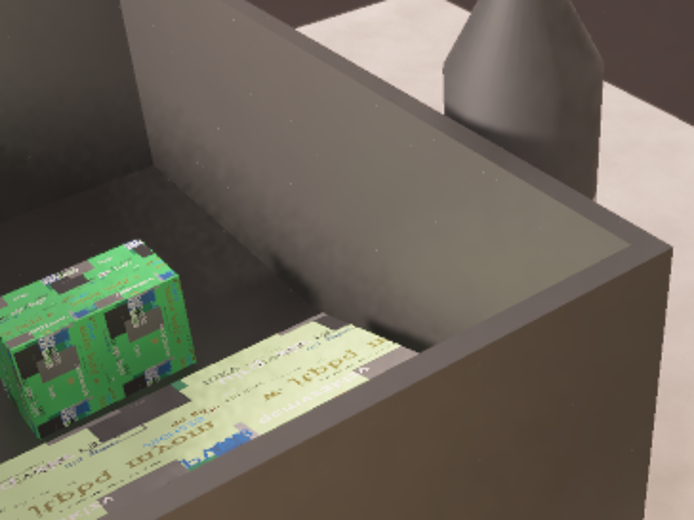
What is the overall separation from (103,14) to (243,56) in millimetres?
220

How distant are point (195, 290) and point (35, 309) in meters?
0.16

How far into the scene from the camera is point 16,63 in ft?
2.94

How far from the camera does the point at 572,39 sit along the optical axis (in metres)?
0.58

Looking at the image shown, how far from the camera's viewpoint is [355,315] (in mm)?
763

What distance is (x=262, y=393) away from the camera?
2.094 ft

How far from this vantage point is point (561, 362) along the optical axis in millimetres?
474

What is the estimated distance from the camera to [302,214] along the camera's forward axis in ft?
2.54

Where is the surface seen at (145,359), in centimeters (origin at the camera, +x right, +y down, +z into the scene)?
(-13.6, 6.7, 75.2)

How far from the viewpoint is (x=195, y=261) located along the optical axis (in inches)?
34.77

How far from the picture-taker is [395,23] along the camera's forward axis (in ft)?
4.06

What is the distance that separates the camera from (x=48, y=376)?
711 mm

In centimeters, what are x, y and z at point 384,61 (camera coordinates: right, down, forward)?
(3.9, -20.8, 116.1)

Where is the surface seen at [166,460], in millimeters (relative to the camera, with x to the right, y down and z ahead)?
(-96, 106, 591)
